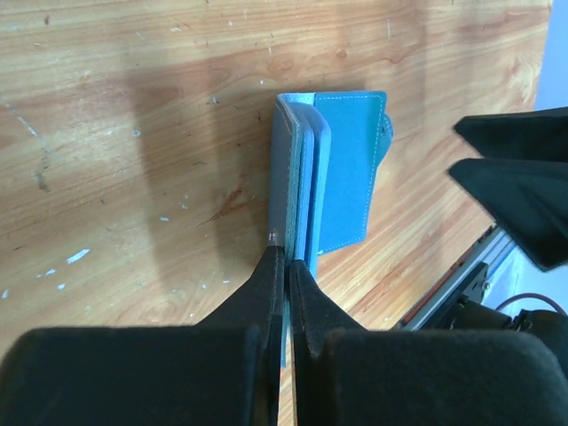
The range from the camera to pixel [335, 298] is 11.5 inches.
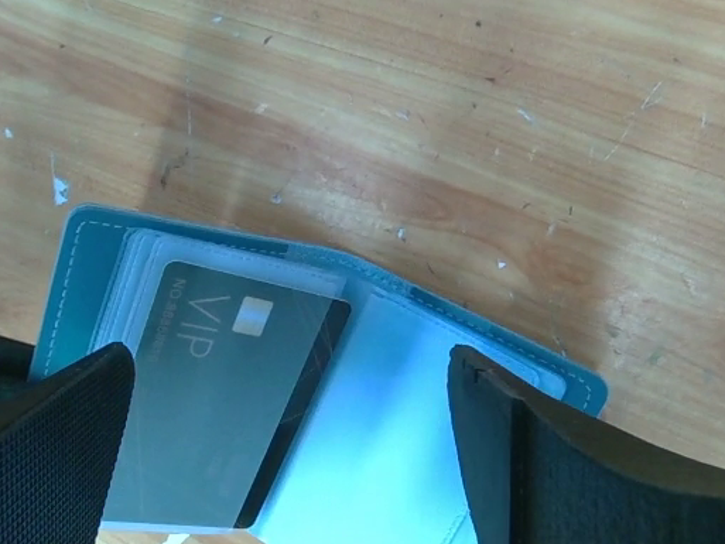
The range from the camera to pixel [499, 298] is 6.9 inches.
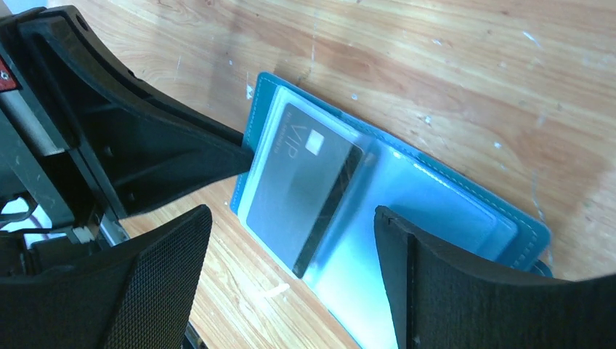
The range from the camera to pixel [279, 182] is 7.0 inches.
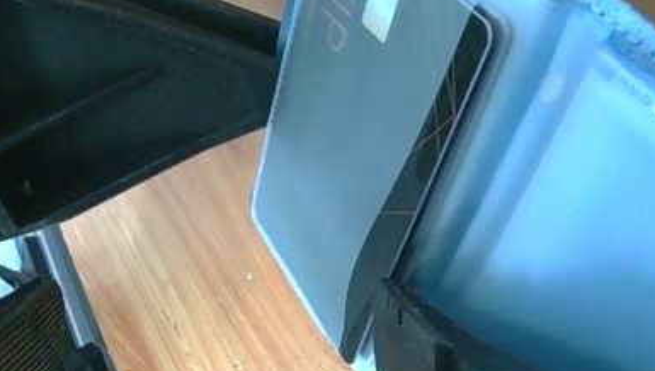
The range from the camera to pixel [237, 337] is 9.4 inches.
